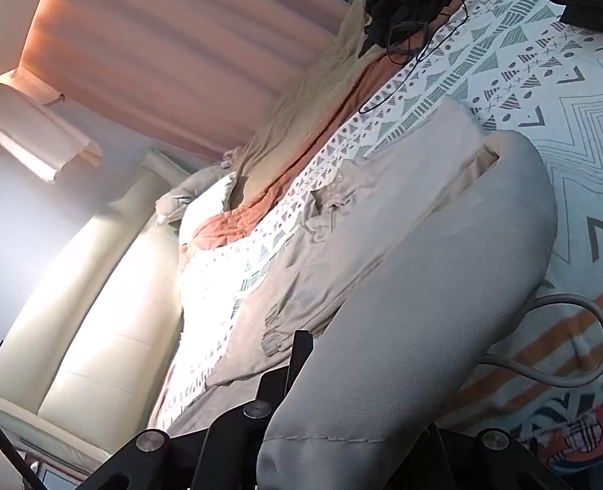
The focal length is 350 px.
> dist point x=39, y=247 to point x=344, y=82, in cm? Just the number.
151
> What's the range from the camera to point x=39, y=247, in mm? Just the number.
1359
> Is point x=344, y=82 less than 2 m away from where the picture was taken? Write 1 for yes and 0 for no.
1
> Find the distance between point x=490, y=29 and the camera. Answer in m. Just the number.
0.53
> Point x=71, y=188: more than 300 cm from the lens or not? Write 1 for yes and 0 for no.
0
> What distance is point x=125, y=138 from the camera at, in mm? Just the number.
2037
